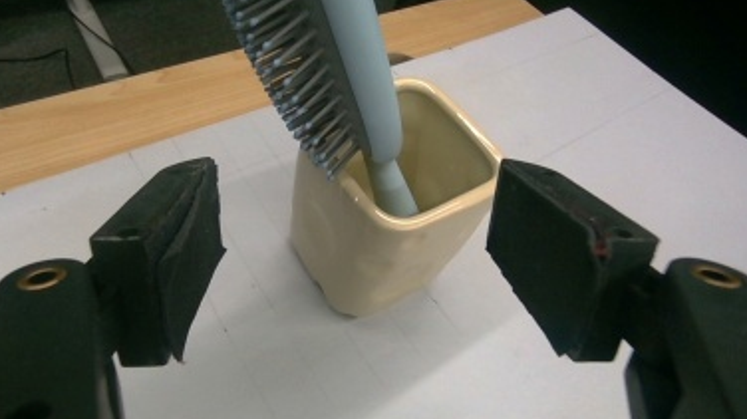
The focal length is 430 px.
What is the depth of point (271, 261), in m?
0.276
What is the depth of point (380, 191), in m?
0.195
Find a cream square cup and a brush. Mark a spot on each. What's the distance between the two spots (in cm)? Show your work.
Cream square cup: pixel (372, 253), depth ≈ 19.0 cm
Brush: pixel (306, 24), depth ≈ 13.3 cm
Gap across the image ≈ 7.9 cm
Depth gap = 19.0 − 13.3 = 5.7 cm
Straight-line distance = √(gap across the image² + depth gap²) = √(7.9² + 5.7²) = 9.7 cm
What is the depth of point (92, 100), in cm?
35.2
